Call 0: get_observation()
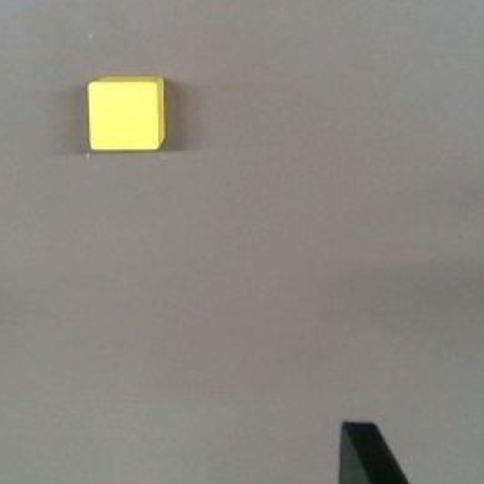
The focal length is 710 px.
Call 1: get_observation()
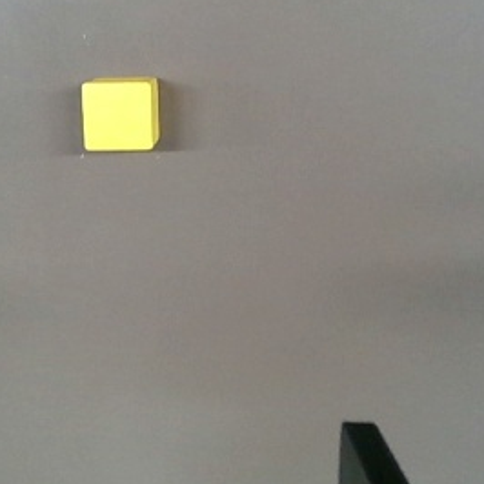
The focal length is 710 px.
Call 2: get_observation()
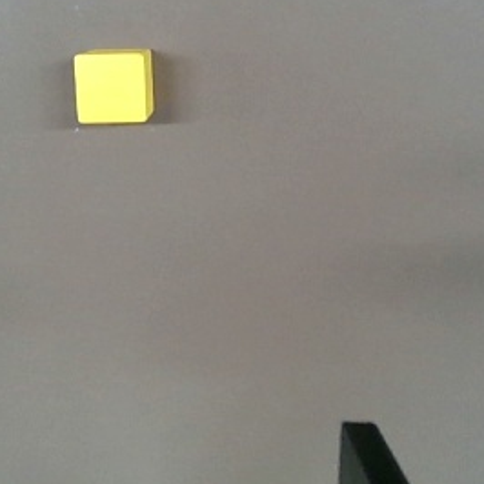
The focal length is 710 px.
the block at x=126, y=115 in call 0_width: 5.6 cm
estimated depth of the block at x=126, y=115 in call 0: 50.5 cm
